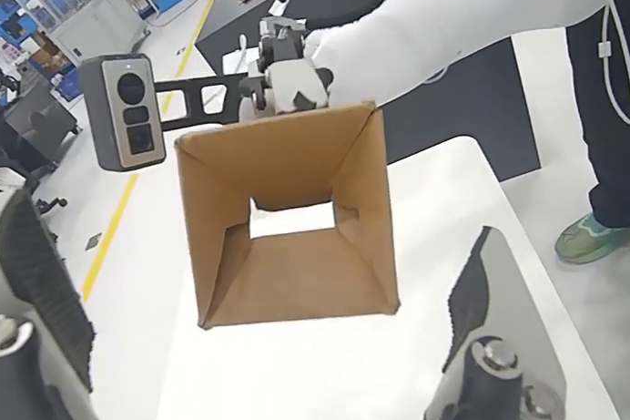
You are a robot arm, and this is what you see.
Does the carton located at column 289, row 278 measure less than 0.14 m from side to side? Yes
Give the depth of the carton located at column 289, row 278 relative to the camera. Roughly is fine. 18 cm
